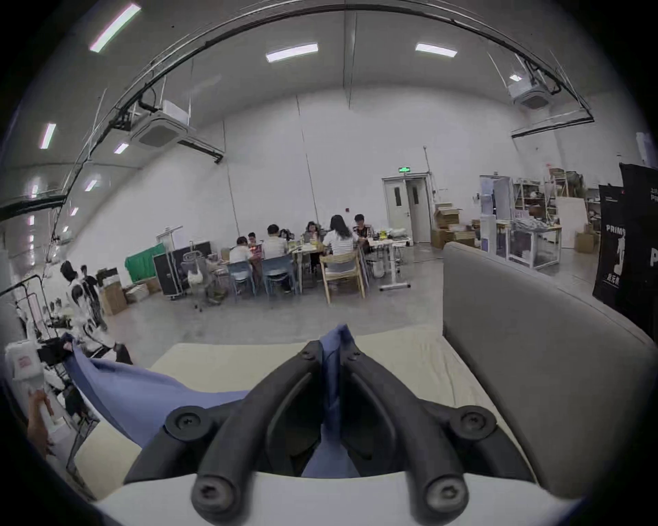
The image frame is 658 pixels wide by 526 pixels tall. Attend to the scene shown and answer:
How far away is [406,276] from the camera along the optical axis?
3.352 meters

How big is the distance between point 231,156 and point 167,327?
522.8cm

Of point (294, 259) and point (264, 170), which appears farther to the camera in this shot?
point (264, 170)

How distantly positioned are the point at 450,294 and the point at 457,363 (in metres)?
0.350

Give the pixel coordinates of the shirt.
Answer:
(136, 391)

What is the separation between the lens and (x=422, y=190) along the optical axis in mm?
5455

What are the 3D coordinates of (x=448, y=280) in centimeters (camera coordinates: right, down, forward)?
(61.1, 8.7, 87.6)

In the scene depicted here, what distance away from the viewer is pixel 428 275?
125.41 inches

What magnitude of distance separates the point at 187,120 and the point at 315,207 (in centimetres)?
399.3

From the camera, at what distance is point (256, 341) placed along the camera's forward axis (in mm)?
2067

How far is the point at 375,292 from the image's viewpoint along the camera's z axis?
2.936 metres

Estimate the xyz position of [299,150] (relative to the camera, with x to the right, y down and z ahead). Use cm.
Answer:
(-87.4, -331.6, 507.7)

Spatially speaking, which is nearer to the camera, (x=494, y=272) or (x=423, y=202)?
(x=494, y=272)

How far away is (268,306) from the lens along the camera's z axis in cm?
305.6

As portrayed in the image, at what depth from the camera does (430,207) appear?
213.98 inches

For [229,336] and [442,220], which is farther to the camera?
[442,220]

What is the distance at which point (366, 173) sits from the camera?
5.186 metres

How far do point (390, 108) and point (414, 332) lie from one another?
644.7cm
